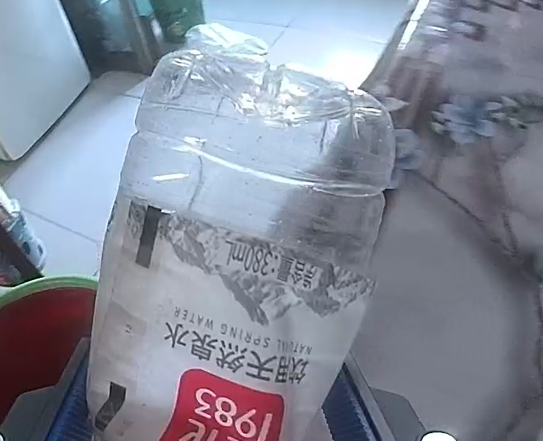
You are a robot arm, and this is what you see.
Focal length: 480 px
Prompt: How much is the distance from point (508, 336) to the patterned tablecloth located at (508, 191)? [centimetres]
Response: It's about 12.2cm.

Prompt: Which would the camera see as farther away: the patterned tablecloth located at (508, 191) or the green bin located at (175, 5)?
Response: The farther one is the green bin.

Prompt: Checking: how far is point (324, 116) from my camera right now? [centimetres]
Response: Depth: 9.8cm.

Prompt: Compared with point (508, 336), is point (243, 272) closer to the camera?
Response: Yes

